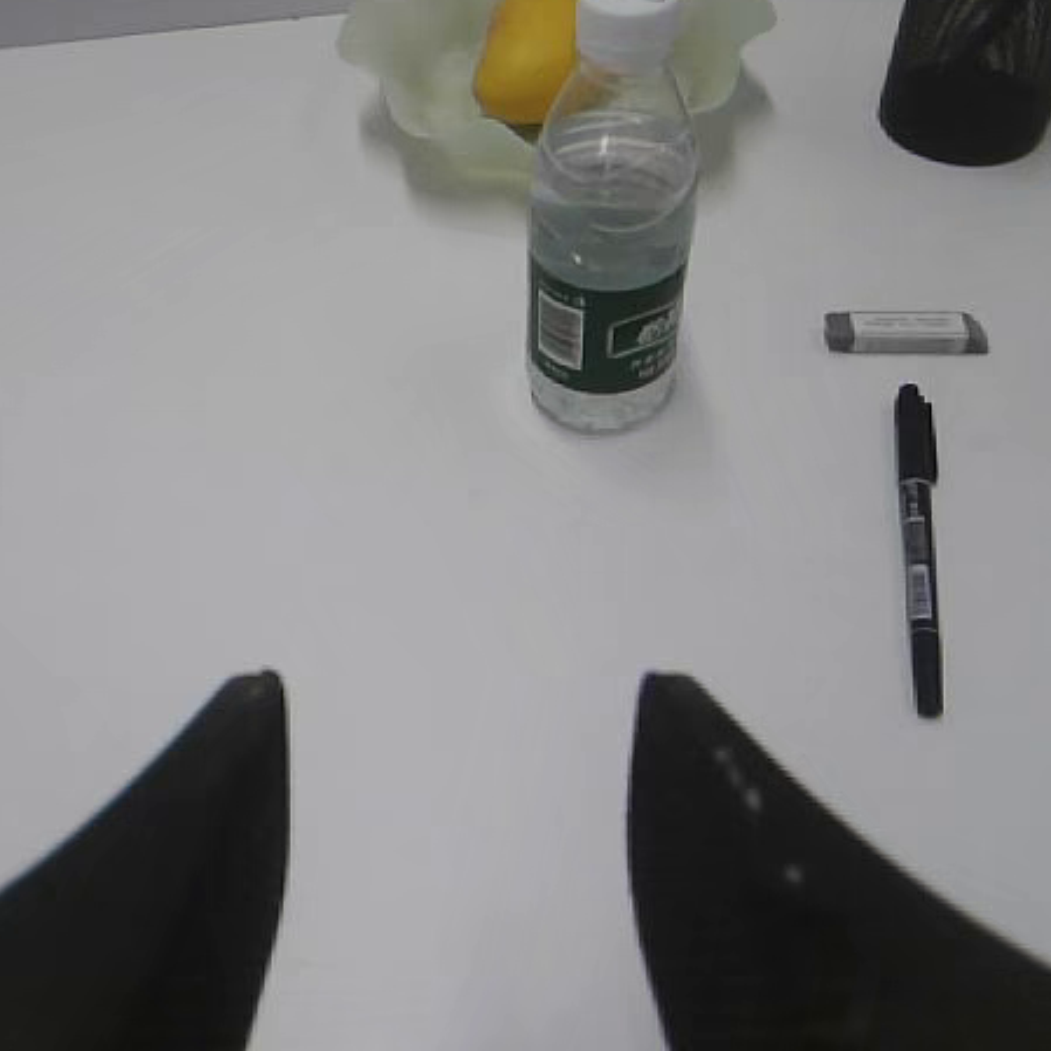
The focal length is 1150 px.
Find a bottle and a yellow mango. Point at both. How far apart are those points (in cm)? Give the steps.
Bottle: pixel (614, 155), depth ≈ 36.7 cm
Yellow mango: pixel (527, 62), depth ≈ 55.5 cm
Gap in the image plane ≈ 9.4 cm
Depth gap = 55.5 - 36.7 = 18.8 cm
Distance = √(gap in the image plane² + depth gap²) = √(9.4² + 18.8²) = 21.0 cm
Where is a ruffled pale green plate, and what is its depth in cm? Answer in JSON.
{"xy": [422, 8], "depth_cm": 61.7}
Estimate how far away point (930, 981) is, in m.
0.067
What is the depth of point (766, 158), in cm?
56.4
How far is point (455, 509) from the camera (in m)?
0.436
